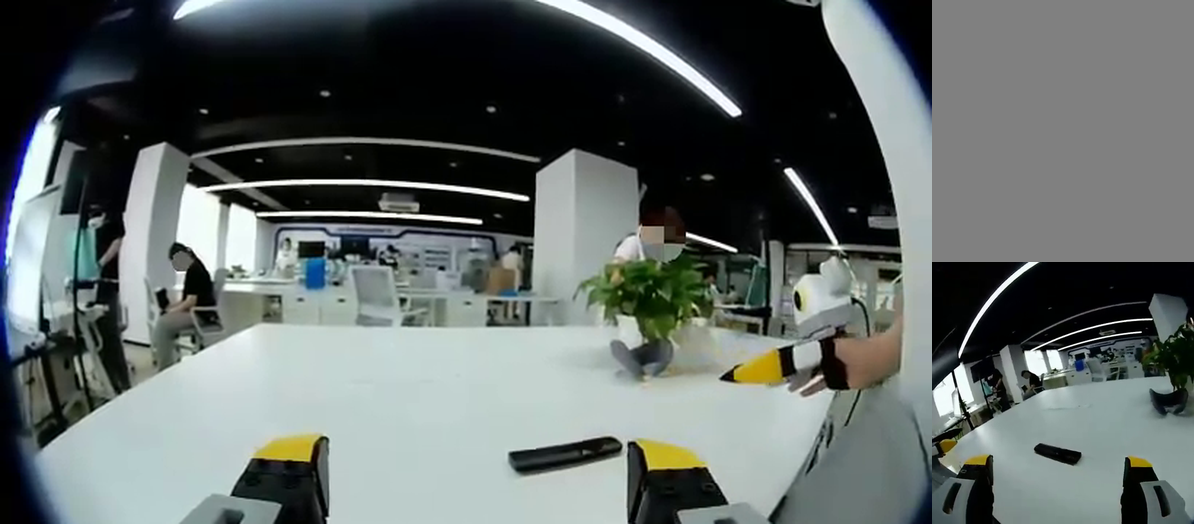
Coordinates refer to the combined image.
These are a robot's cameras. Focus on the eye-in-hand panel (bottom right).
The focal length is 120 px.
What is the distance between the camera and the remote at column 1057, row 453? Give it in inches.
The camera is 10.7 inches from the remote at column 1057, row 453.
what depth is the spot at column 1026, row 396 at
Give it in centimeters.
316.0 centimeters.
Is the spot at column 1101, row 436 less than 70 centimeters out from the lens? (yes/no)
yes
